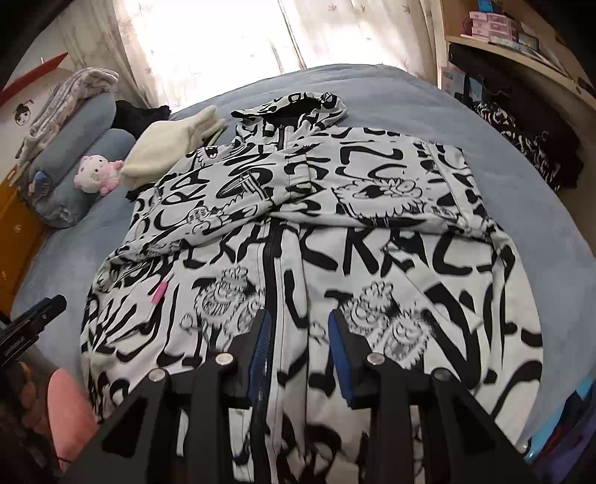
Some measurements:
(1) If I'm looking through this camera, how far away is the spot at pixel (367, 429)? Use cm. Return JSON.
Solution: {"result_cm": 12.3}
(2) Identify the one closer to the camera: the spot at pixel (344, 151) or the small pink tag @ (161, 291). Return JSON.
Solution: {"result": "small pink tag @ (161, 291)"}
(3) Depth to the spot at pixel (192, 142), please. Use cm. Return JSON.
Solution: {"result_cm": 47.5}
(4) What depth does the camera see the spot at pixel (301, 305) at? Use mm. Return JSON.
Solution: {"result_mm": 202}
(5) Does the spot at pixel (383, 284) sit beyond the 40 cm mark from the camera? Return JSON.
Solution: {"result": false}
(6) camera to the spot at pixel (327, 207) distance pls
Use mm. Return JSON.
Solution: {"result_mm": 289}
